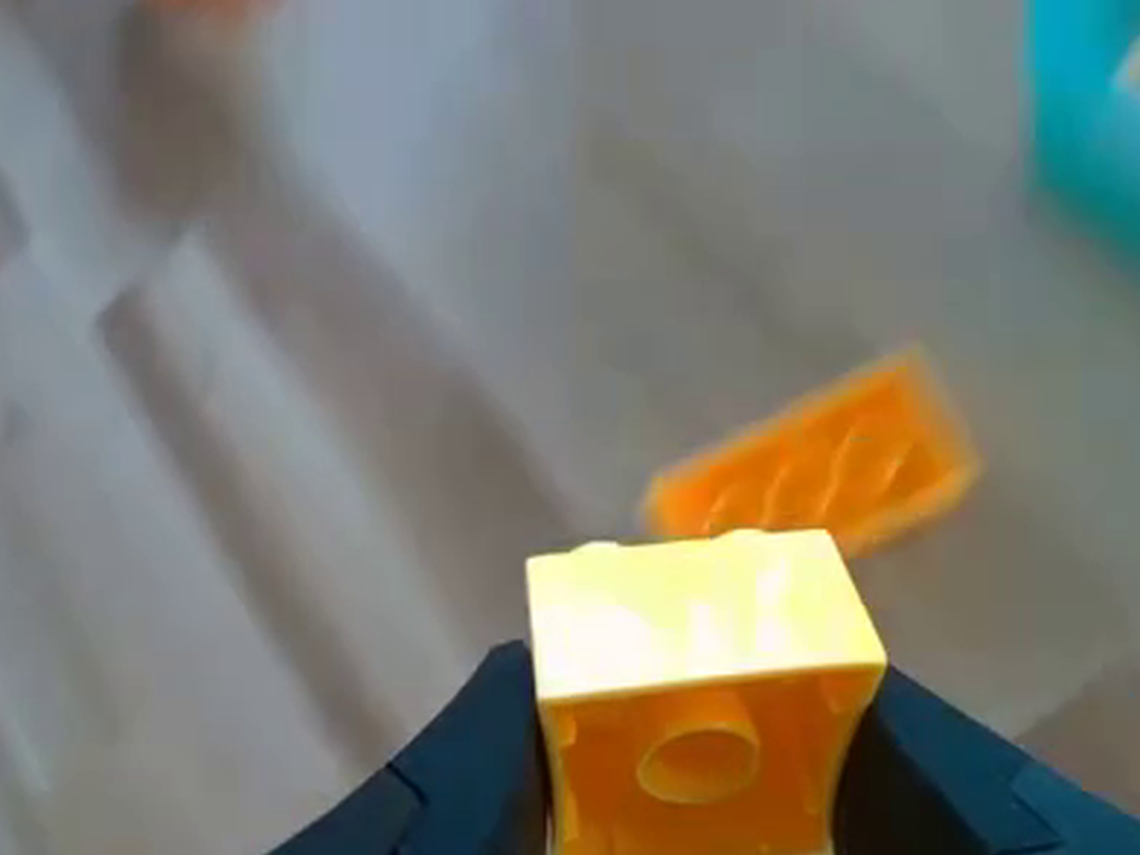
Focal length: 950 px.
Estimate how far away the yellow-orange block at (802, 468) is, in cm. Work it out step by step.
True size ≈ 3.4 cm
Edge pixels: (775, 414), (845, 555)
Apparent size = √((845 - 775)² + (555 - 414)²) = 157 px
Distance from the camera = focal length · true size / apparent size = 950 · 3.4 / 157 = 20.6 cm
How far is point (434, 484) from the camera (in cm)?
25.2
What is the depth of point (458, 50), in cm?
27.1
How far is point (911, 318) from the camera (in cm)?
22.7
